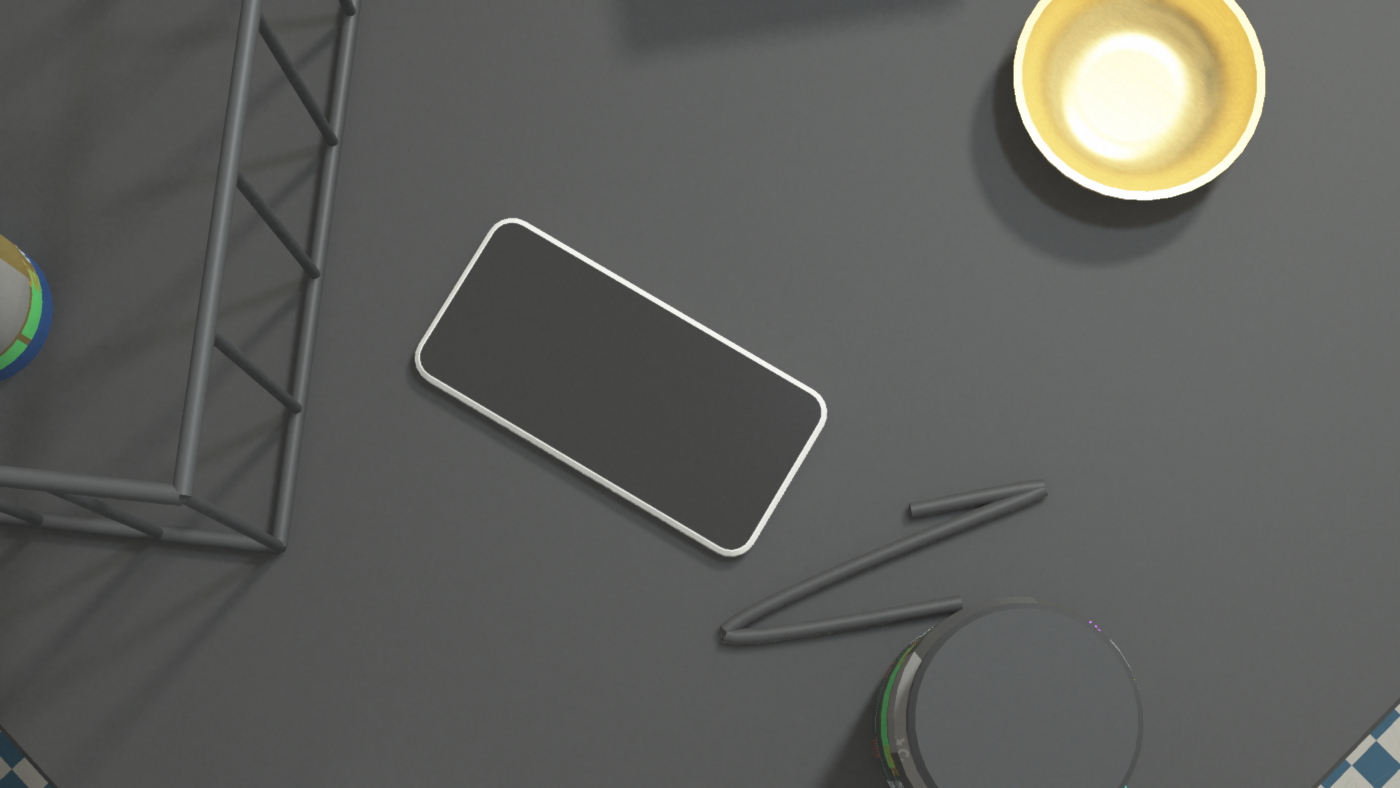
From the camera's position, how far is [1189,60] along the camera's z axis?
922 mm

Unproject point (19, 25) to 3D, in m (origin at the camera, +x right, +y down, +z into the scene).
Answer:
(-0.265, -0.143, 0.932)

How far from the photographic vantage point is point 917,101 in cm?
92.5

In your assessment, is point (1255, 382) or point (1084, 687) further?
point (1255, 382)

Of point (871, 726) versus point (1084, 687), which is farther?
point (871, 726)

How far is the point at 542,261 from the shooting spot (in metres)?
0.908

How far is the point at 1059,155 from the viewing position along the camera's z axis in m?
0.906

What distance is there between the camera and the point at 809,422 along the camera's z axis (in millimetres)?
897

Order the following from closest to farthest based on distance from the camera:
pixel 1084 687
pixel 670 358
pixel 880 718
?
pixel 1084 687
pixel 880 718
pixel 670 358

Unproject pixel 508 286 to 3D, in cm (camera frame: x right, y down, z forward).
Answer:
(-7.2, -4.1, 90.6)

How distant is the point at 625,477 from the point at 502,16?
0.617 feet

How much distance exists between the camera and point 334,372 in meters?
0.910

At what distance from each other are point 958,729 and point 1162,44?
0.310 metres

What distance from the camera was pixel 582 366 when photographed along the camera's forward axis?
0.901 m

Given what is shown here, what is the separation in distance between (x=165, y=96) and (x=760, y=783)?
34.8 cm

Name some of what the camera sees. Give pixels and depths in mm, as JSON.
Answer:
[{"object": "bowl", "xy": [1139, 91], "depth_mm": 921}]

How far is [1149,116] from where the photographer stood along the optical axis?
919 mm

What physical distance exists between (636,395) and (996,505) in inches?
5.54
